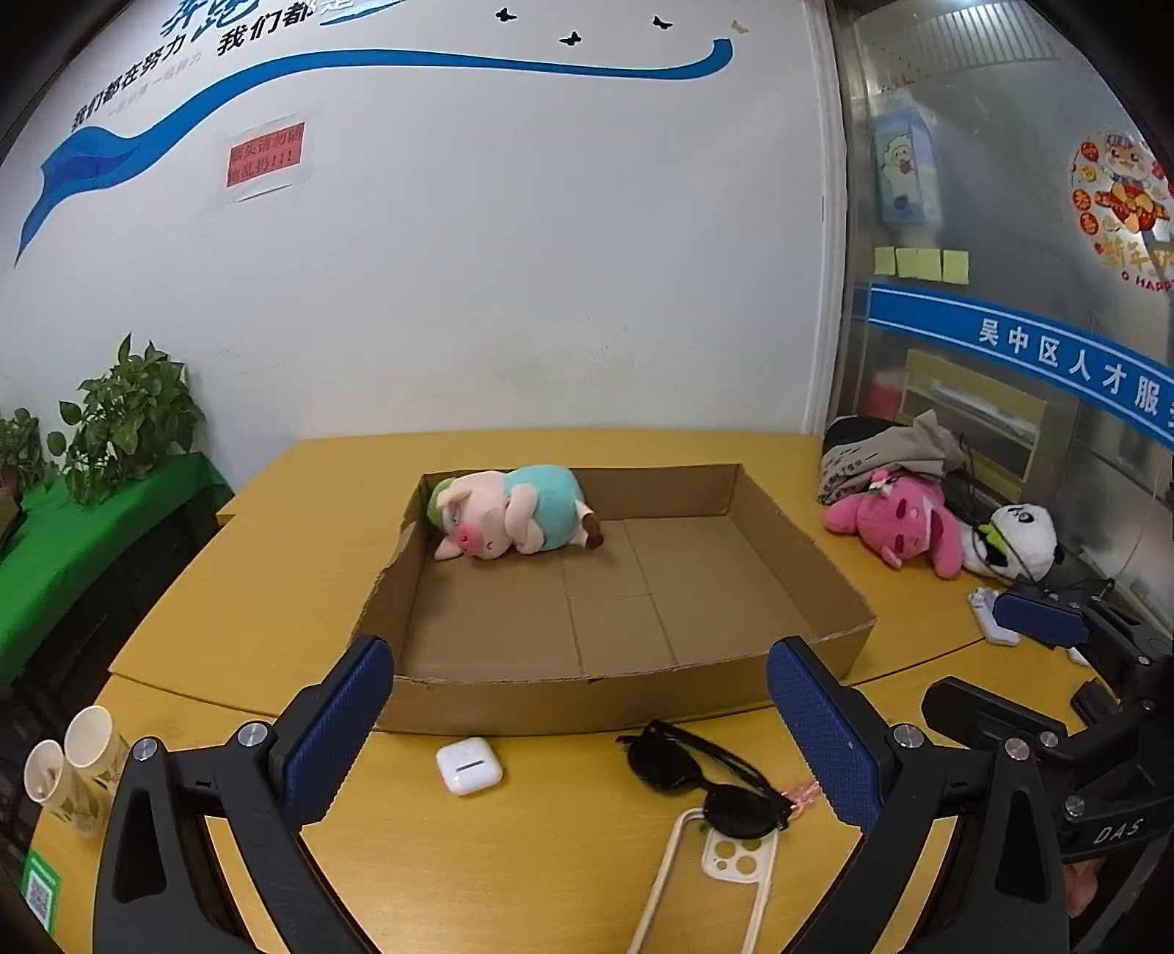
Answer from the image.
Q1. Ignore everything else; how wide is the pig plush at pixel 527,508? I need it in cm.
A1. 9.6 centimeters

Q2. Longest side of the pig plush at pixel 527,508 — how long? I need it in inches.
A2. 7.7 inches

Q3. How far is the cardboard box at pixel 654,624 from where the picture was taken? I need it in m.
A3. 0.468 meters

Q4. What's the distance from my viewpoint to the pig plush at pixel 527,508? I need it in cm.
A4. 52.6 centimeters

